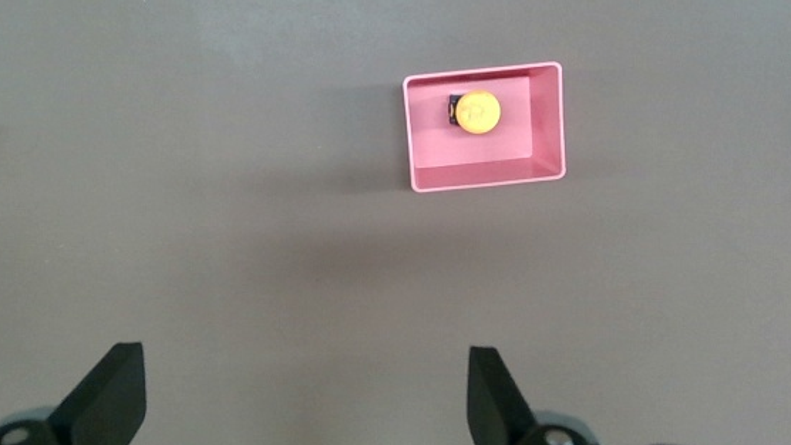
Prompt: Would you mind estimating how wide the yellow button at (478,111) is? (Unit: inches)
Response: Approx. 1.5 in.

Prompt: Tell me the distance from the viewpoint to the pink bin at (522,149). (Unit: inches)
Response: Approx. 22.6 in.

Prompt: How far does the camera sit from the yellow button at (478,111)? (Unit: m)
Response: Approx. 0.488 m.

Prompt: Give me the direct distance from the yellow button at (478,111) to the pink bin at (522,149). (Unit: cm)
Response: Approx. 11.4 cm.

